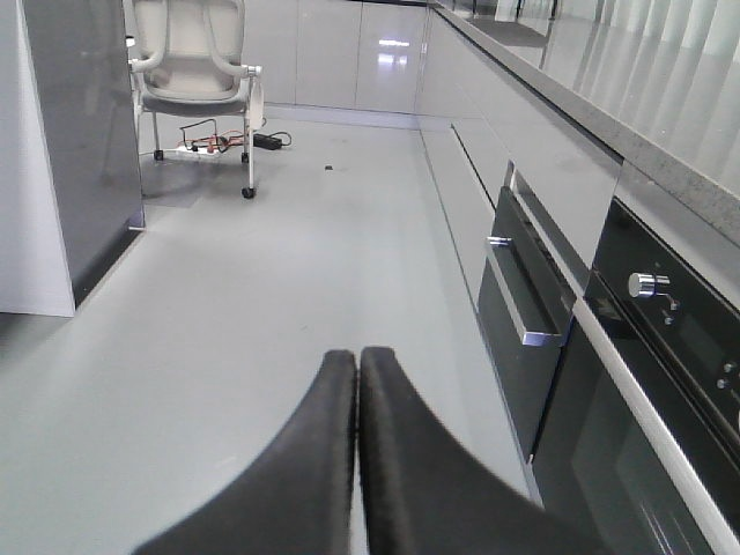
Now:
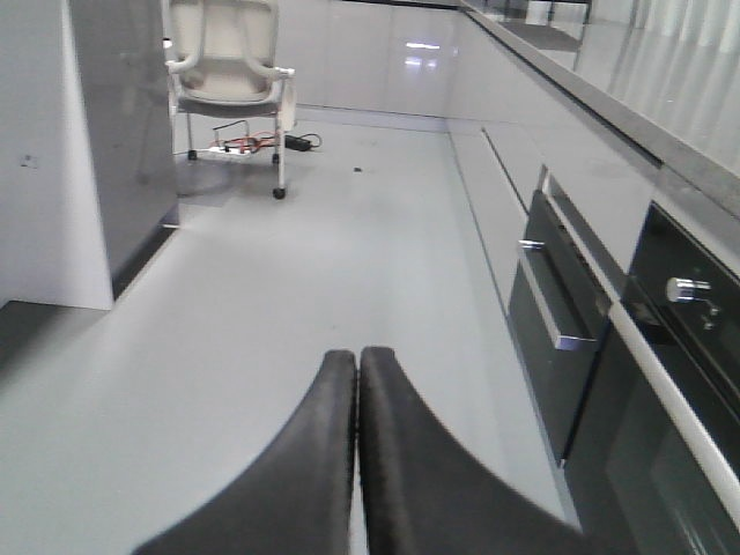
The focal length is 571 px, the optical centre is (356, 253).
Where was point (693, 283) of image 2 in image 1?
[653, 278]
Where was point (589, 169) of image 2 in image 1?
[553, 165]
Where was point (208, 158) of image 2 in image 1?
[176, 158]
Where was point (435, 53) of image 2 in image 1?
[405, 50]
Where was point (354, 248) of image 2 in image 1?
[325, 247]
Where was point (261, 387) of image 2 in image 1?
[231, 391]
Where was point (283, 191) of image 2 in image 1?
[253, 190]
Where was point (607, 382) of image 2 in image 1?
[573, 377]
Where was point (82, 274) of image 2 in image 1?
[44, 279]
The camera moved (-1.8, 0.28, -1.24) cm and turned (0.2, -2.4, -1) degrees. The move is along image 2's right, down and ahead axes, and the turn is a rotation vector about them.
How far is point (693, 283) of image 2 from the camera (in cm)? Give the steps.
Match in image 1: (653, 278)
Lens distortion: small
With the camera's turn undone = (653, 278) rotated by (-0.2, 2.4, 1) degrees = (684, 286)
Disparity in x = 684 - 693 = -9 px, too small to triangulate
Estimated depth: about 71.9 cm
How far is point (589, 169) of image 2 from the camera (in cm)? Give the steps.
Match in image 1: (553, 165)
Lens distortion: small
With the camera's turn undone = (553, 165) rotated by (-0.2, 2.4, 1) degrees = (582, 169)
Disparity in x = 582 - 589 = -7 px, too small to triangulate
Estimated depth: about 110.6 cm
